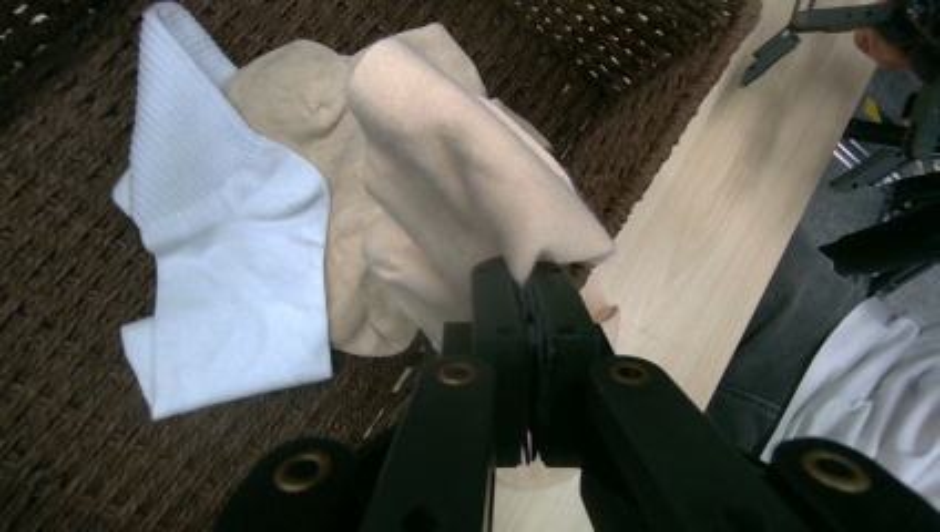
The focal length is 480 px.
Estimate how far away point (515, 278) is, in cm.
11.2
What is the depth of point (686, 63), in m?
0.230
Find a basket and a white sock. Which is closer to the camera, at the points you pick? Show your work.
Basket: pixel (606, 67), depth ≈ 29.1 cm
White sock: pixel (222, 196), depth ≈ 23.2 cm
Depths: 23.2 < 29.1
Answer: white sock
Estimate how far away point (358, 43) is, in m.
0.275
